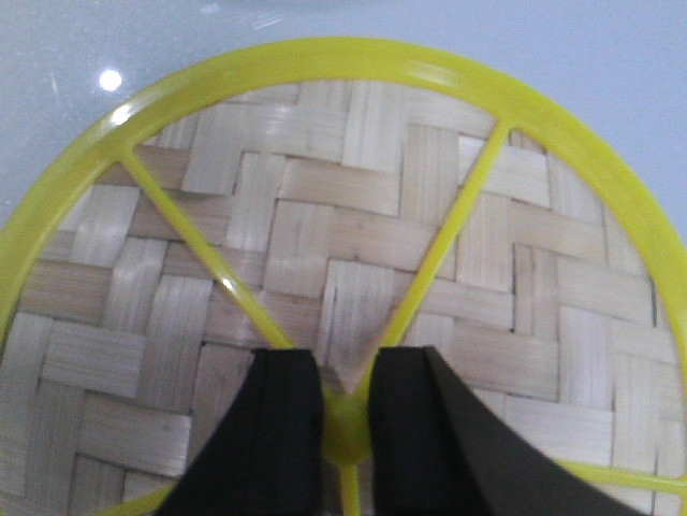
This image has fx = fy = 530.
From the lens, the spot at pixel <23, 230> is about 15.0 centimetres away.
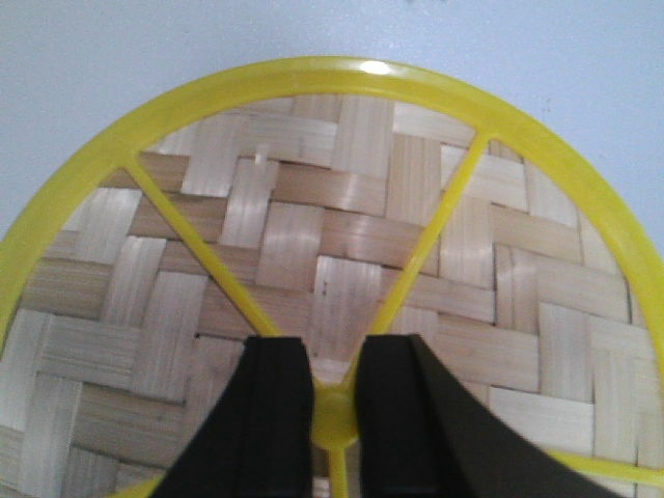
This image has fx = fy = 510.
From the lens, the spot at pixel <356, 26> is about 32.0 centimetres away.
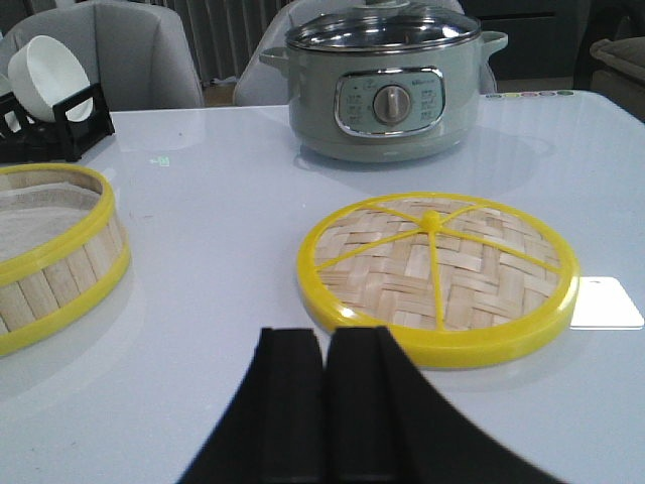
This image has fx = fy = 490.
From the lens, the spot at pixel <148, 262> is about 45.3 centimetres away.
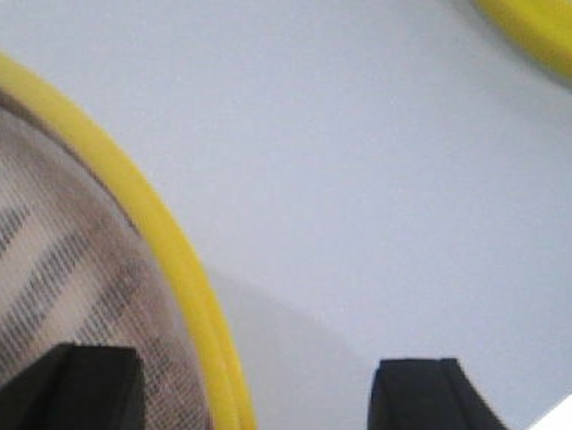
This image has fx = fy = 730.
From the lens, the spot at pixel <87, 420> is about 9.2 centimetres away.
